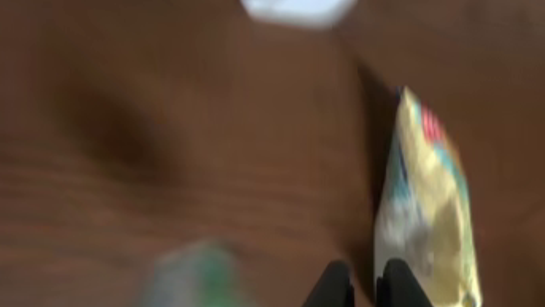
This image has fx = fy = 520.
(1) Please report the distance between the lens and the spot at pixel (439,161). Use cm.
Solution: It's 37.6 cm away.
(2) Please tell me whether the spot at pixel (534,112) or the spot at pixel (461,288) is farther from the camera.
Solution: My answer is the spot at pixel (534,112).
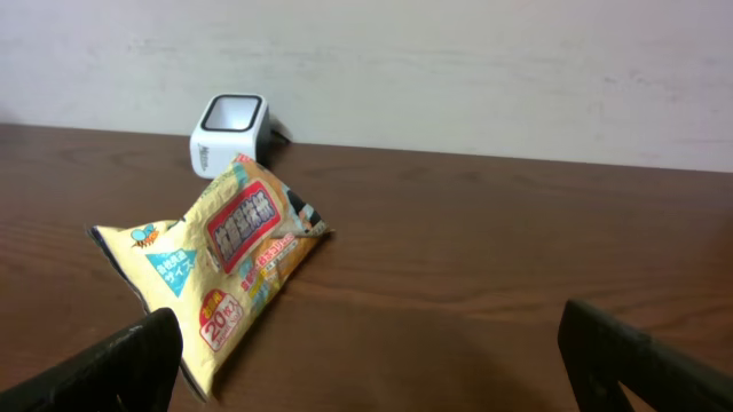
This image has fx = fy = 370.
(3) Please report the distance between the lens and the spot at pixel (473,46). Use cm.
Solution: It's 53.1 cm away.
(4) Please tell me whether the spot at pixel (95,32) or the spot at pixel (576,373) is farther from the camera.
Solution: My answer is the spot at pixel (95,32).
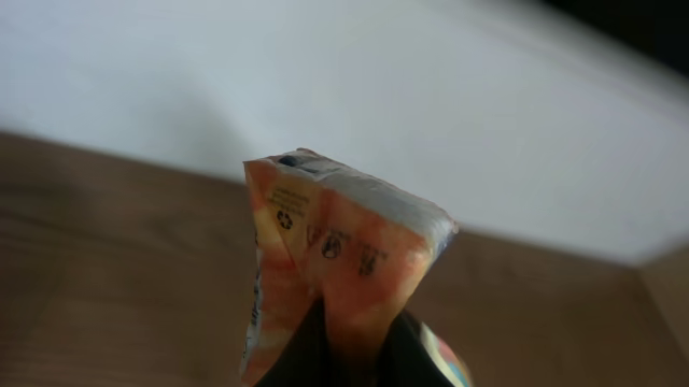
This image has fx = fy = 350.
(5) Please report the distance between the lens and the spot at pixel (377,237). Use cm.
Solution: It's 7.5 cm away.
(6) Please tell me whether the spot at pixel (397,307) or the spot at pixel (74,102) is farther from the camera.
Solution: My answer is the spot at pixel (74,102).
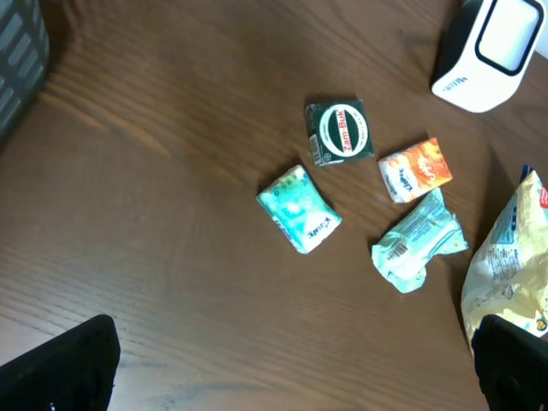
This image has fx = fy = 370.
(7) Please report the distance between the lens and the spot at pixel (506,143). Use cm.
Solution: It's 49.2 cm away.
(8) Please tell me whether the spot at pixel (144,48) or the spot at pixel (77,340) is farther from the camera.
Solution: My answer is the spot at pixel (144,48).
